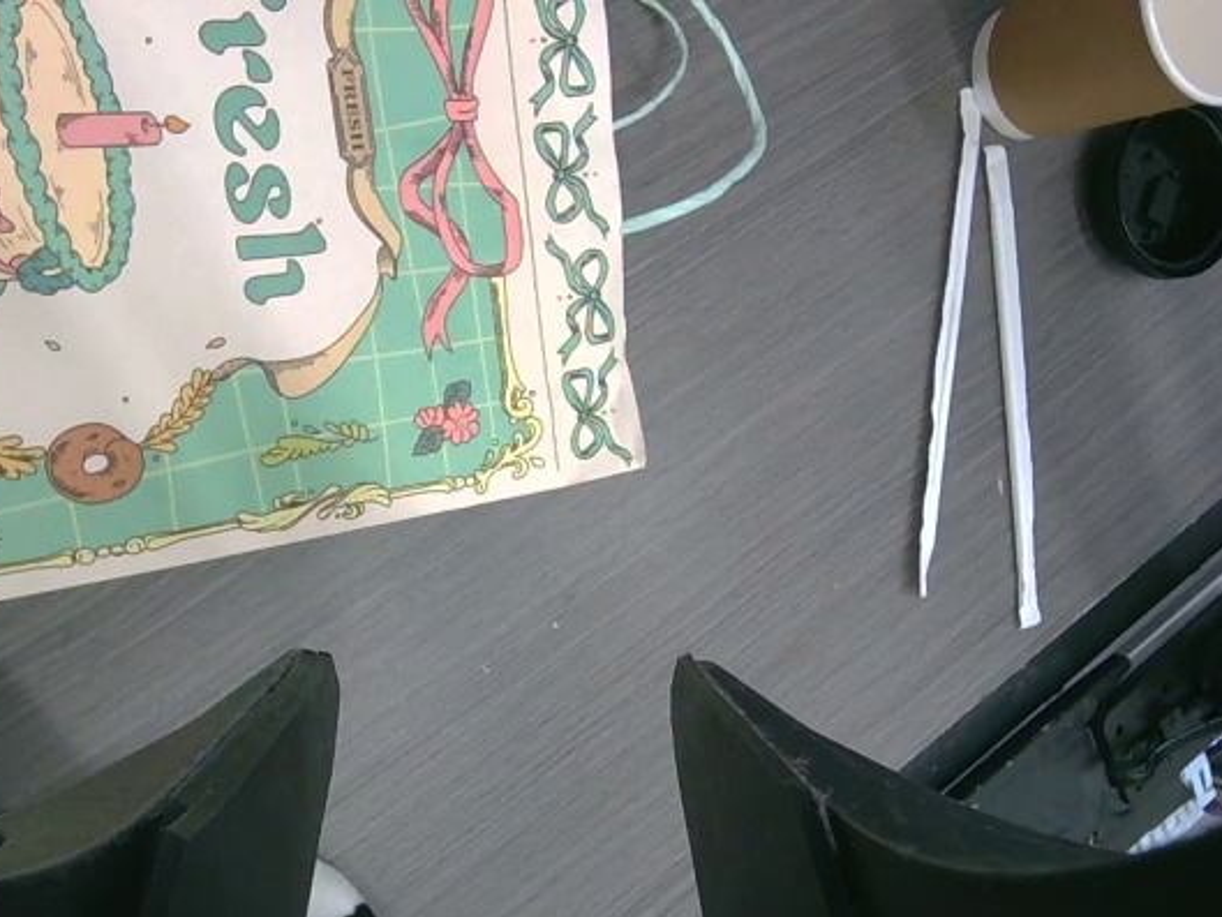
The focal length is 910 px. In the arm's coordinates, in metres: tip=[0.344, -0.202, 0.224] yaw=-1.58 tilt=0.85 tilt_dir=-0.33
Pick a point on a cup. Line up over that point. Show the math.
Cup: at (1061, 68)
Spot straight below the gripper: (320, 563)
Gap right in the image ≈ 0.304 m
Gap up in the image ≈ 0.208 m
Image right, in the arm's axes = (cos(yaw), sin(yaw)) = (cos(-1.58), sin(-1.58)) = (-0.009, -1.000)
Image up, in the arm's axes = (-sin(yaw), cos(yaw)) = (1.000, -0.009)
Move = gap right × image right + gap up × image up = 0.304 × (-0.009, -1.000) + 0.208 × (1.000, -0.009) = (0.205, -0.306) m
Target = tip + move = (0.344, -0.202) + (0.205, -0.306) = (0.549, -0.508) m
Distance to move = √(0.205² + (-0.306)²) = 0.368 m
Already lined up (within 0.02 m)? 0.368 ≥ 0.02, so no
